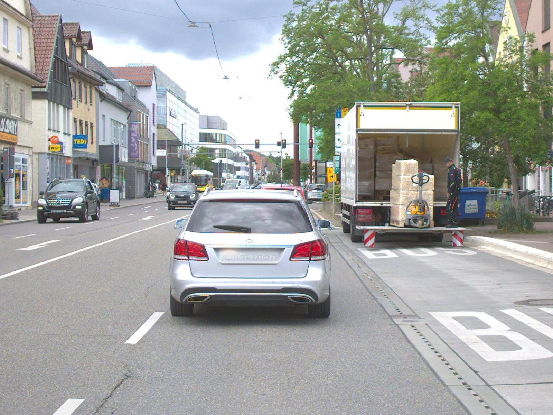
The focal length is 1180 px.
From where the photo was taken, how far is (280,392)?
8.91 metres

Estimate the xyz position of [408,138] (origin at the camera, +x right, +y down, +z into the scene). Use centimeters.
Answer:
(386, -202, 3472)

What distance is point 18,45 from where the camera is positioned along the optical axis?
2324 inches

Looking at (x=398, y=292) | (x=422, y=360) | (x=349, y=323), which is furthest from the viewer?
(x=398, y=292)

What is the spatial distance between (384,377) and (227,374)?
1.28 m

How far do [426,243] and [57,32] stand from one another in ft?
154

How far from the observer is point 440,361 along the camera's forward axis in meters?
10.6

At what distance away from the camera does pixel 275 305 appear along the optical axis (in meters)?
12.3

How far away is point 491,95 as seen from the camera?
3419 cm

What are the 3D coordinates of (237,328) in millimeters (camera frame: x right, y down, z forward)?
(-419, 1305, 12925)

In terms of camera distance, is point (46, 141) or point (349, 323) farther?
point (46, 141)

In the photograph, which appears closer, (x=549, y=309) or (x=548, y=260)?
(x=549, y=309)

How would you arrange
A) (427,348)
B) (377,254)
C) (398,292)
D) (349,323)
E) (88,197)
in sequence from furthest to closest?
(88,197) → (377,254) → (398,292) → (349,323) → (427,348)

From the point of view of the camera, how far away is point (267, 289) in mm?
12277

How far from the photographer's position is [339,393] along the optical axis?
883cm

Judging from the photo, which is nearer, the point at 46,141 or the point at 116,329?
the point at 116,329

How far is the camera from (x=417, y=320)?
546 inches

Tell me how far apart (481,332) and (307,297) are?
1.88 m

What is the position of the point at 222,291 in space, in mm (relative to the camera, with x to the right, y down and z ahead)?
(-562, 866, 12287)

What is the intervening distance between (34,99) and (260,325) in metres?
52.1

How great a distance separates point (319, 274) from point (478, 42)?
23494 millimetres

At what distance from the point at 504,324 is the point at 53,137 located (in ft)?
190

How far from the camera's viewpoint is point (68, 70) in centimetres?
7272
